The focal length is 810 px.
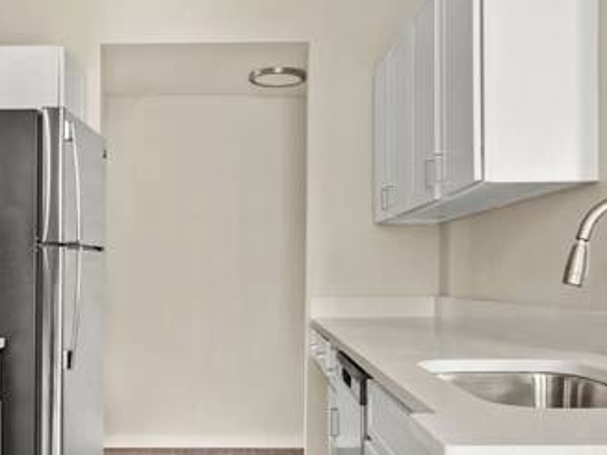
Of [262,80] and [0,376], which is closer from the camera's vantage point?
[0,376]

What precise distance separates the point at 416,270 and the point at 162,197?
179 cm

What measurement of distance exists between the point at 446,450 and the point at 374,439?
0.94 metres

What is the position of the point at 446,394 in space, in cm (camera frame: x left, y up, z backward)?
(-24, -28, -137)

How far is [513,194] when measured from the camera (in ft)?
8.51

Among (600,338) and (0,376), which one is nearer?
(600,338)

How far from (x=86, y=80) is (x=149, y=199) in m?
1.22

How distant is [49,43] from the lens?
4.00m

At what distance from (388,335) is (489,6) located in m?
1.16

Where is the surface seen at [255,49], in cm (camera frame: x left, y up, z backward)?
(25, 89, -415)

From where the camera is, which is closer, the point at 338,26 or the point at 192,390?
the point at 338,26

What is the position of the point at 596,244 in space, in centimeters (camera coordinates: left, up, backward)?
(-80, -5, -228)

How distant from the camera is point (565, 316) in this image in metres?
2.41

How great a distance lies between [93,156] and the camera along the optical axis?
10.2 feet

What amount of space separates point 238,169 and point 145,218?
2.13ft

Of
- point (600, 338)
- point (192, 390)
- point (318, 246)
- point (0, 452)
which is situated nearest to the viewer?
point (600, 338)

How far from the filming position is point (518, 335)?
110 inches

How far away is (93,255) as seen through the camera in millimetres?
3101

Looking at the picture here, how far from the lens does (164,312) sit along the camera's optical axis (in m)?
5.01

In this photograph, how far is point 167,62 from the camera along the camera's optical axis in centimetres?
434

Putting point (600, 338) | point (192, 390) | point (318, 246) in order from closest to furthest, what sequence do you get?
point (600, 338)
point (318, 246)
point (192, 390)

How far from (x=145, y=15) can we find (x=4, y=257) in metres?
1.82

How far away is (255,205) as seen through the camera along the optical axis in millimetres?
5048
